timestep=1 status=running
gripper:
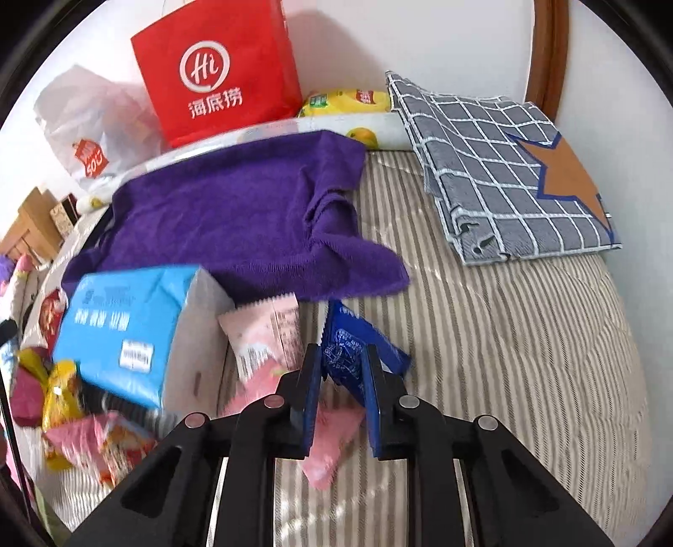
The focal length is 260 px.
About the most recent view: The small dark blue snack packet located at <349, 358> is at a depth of 122 millimetres.
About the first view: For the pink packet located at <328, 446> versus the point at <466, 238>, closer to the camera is the pink packet located at <328, 446>.
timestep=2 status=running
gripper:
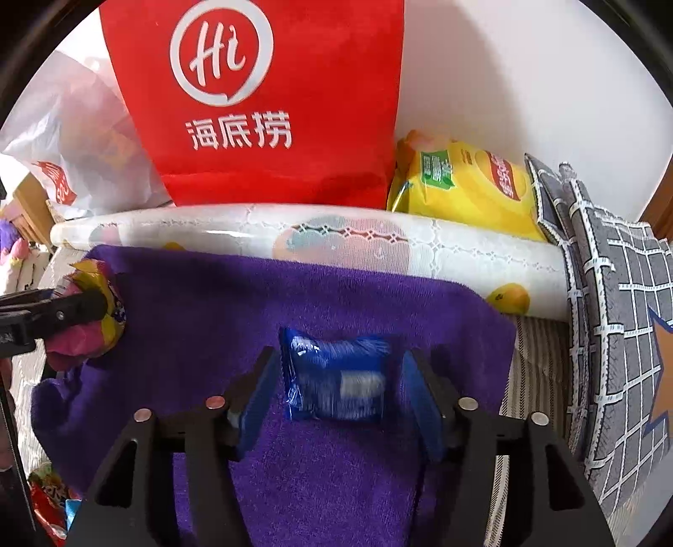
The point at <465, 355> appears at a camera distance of 125 millimetres.
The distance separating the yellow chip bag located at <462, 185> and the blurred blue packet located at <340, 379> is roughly 168 millimetres.
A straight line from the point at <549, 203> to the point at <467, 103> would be 131 millimetres long.
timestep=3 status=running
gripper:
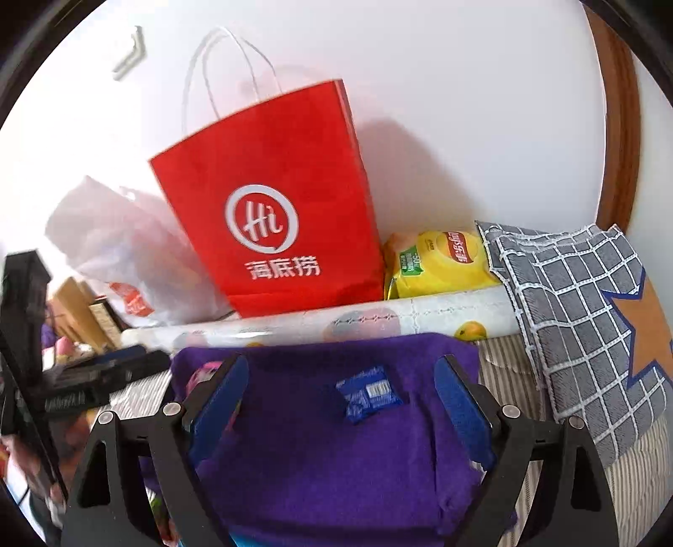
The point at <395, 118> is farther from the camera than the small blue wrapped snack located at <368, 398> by 51 millimetres.
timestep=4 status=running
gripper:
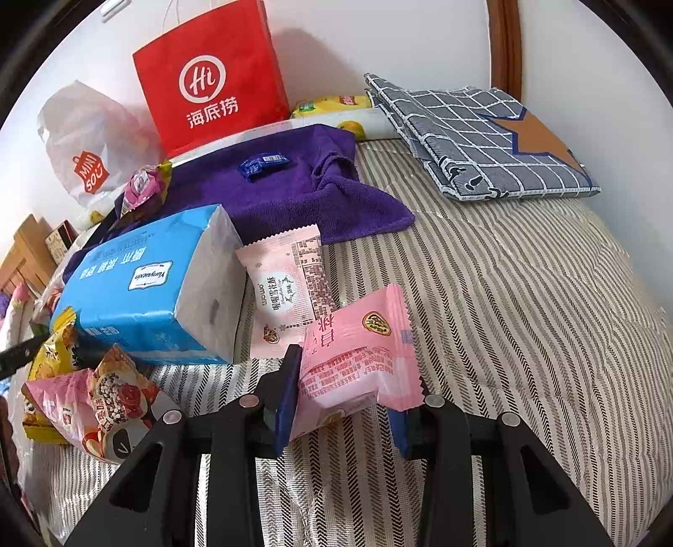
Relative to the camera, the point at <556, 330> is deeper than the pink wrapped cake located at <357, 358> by 34 millimetres.
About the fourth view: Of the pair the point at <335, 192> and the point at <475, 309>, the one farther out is the point at <335, 192>.
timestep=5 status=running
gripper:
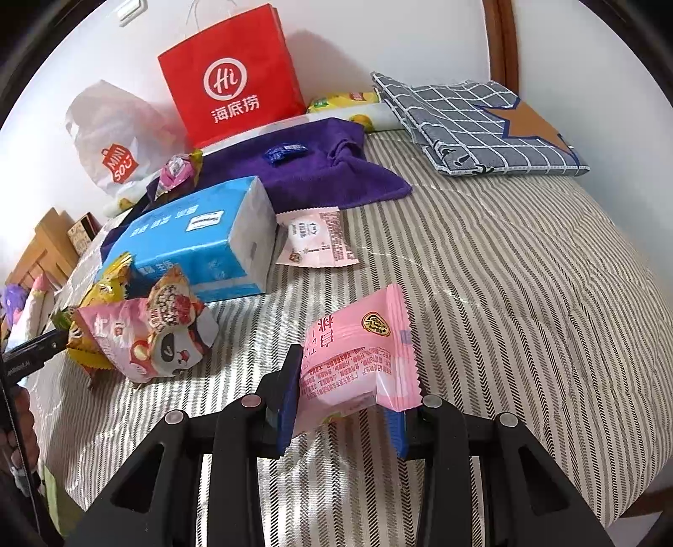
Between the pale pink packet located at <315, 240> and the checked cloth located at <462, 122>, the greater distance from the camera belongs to the checked cloth.
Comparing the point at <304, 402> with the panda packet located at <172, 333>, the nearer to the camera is the point at <304, 402>.
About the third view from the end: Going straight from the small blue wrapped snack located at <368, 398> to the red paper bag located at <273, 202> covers 211 millimetres.
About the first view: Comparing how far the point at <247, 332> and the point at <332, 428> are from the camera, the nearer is the point at <332, 428>.
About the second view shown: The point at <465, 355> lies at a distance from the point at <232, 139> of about 207 millimetres.
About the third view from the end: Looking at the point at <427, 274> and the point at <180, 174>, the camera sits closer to the point at <180, 174>.
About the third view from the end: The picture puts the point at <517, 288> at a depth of 214 millimetres.
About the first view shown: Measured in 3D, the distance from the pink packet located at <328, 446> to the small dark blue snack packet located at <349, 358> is 53 millimetres.
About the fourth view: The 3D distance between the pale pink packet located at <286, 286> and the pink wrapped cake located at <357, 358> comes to 75 millimetres.
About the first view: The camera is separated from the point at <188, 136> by 314 millimetres.
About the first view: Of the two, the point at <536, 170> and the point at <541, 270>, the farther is the point at <536, 170>.
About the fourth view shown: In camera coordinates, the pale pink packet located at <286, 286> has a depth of 145 millimetres.
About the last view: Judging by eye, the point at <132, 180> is 380 millimetres from the camera.
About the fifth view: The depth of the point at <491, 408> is 104 millimetres.
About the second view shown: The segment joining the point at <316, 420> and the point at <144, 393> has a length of 127 millimetres.
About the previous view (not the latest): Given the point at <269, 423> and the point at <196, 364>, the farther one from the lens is the point at <196, 364>.
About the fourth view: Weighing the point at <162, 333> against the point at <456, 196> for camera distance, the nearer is the point at <162, 333>.
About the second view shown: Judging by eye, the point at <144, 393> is 133 millimetres from the camera.
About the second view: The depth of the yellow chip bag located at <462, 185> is 179 millimetres.
